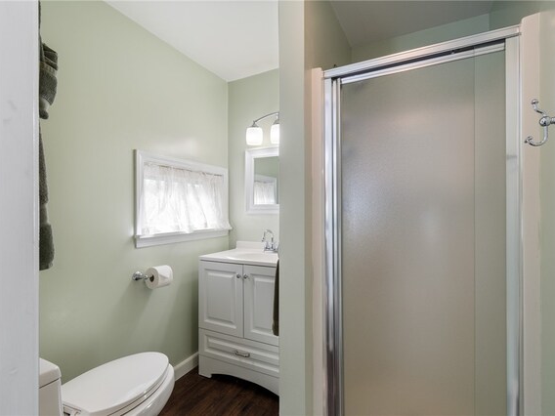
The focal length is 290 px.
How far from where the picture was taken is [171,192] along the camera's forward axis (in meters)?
2.07

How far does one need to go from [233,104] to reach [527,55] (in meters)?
2.11

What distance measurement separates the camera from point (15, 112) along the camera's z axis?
328 millimetres

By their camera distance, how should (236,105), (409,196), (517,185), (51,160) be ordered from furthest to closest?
(236,105)
(51,160)
(409,196)
(517,185)

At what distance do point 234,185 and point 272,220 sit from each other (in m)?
0.50

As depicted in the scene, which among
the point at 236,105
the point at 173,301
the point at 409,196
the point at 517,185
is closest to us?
the point at 517,185

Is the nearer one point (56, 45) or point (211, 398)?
point (56, 45)

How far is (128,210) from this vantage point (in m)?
1.81

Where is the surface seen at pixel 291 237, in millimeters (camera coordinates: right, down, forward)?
(63, 130, 1251)

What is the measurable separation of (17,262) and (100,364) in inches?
67.4

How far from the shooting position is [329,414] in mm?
1263

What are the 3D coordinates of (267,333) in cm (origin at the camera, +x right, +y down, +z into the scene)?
(-6, 81, 186)

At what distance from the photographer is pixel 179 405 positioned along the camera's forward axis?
1804 mm

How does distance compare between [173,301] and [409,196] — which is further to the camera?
[173,301]

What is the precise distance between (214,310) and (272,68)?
1944mm

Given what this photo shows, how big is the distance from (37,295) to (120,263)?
1.56 metres

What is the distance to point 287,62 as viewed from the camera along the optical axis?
1245 millimetres

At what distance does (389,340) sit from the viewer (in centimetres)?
126

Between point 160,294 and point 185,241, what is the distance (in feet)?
1.32

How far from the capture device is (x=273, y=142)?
231cm

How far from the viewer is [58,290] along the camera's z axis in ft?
4.78

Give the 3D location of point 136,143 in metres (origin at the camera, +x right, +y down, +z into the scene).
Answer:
(-0.89, -0.41, 1.84)

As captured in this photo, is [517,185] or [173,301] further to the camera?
[173,301]
